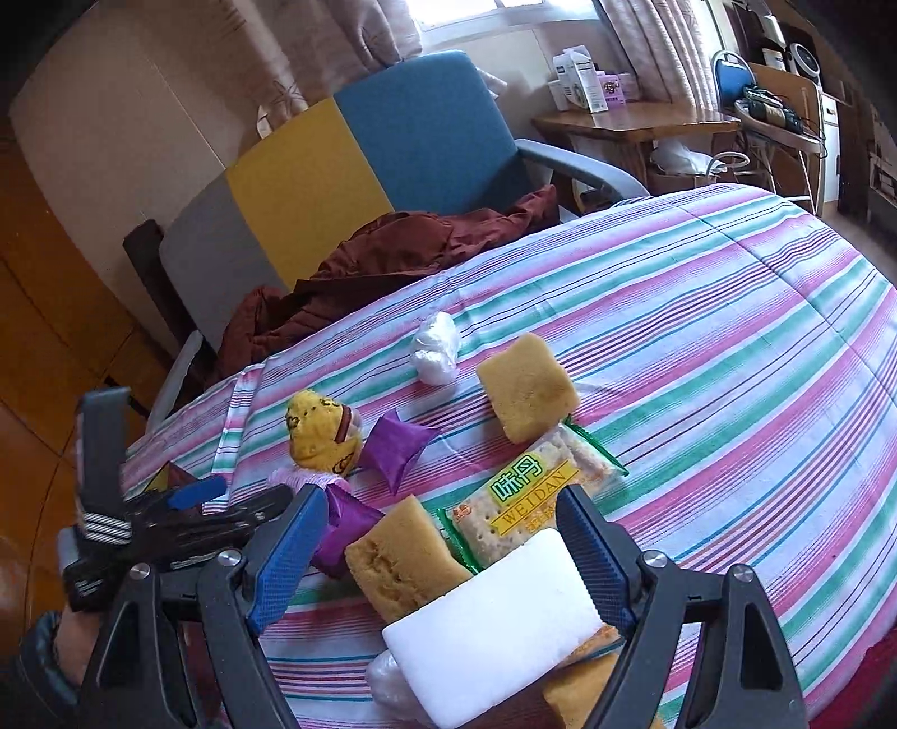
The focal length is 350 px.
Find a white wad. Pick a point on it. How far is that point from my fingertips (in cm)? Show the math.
Where the fingertips would meet: at (443, 486), depth ≈ 12.9 cm
White wad: at (434, 348), depth ≈ 29.0 cm
Forward = object depth - fingertip depth = 29.0 - 12.9 = 16.1 cm
Right of the fingertips ≈ -0.6 cm
Down from the fingertips ≈ -7.3 cm
Straight-line distance = √(forward² + right² + down²) = √(16.1² + (-0.6)² + (-7.3)²) = 17.7 cm
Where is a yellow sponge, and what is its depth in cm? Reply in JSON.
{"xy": [404, 561], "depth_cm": 17.8}
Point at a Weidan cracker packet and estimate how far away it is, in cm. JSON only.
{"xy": [527, 498], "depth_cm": 18.9}
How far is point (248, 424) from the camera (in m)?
0.389
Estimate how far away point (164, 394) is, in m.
0.740
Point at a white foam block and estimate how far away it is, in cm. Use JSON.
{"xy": [498, 627], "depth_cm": 11.9}
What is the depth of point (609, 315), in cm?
27.2
